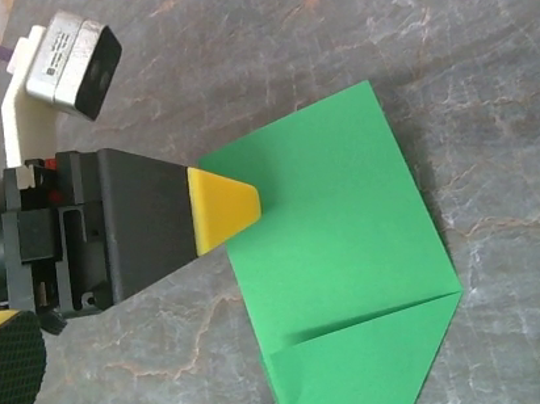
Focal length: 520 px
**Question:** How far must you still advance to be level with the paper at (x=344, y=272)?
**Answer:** About 12.0 cm, forward only.

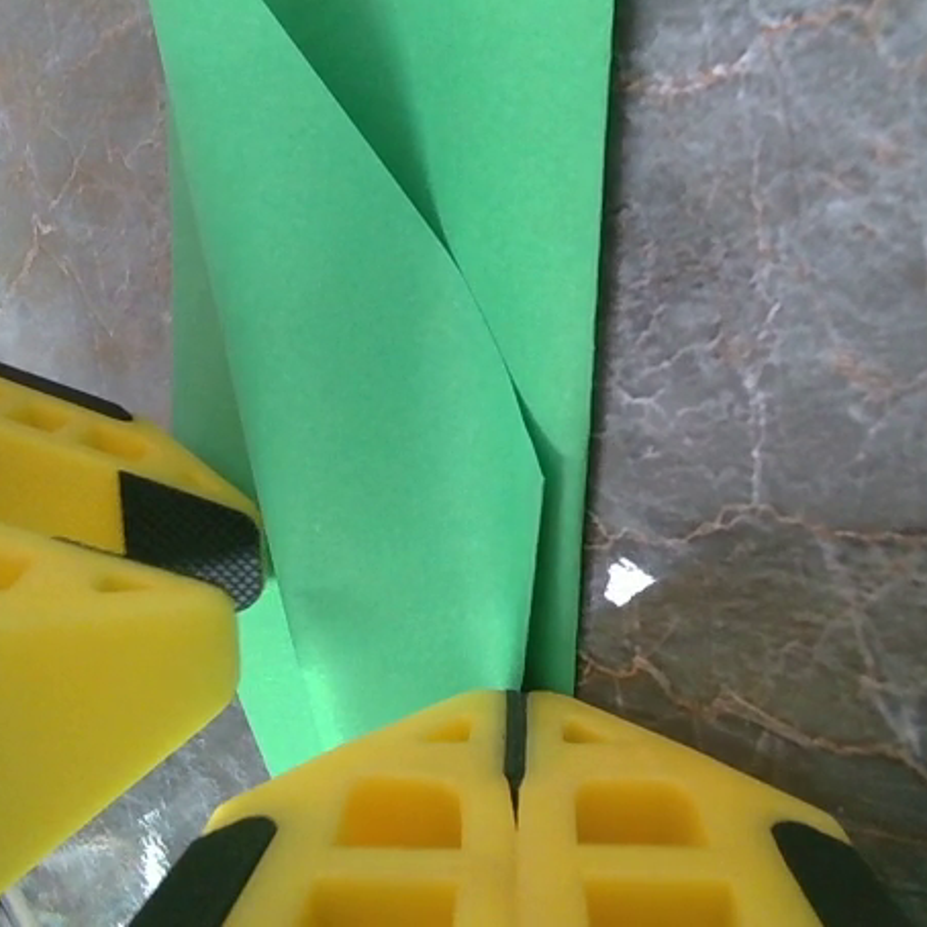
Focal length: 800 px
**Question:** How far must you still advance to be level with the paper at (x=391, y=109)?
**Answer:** About 2.9 cm, forward only.

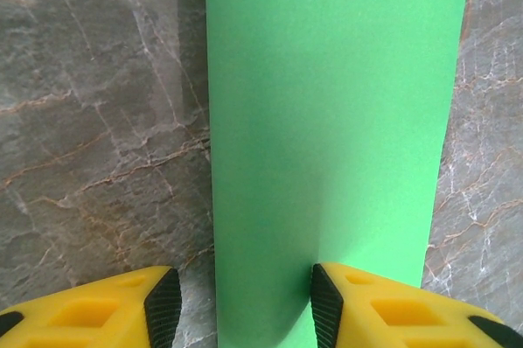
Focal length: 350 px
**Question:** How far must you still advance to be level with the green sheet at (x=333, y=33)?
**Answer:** About 2.3 cm, forward only.

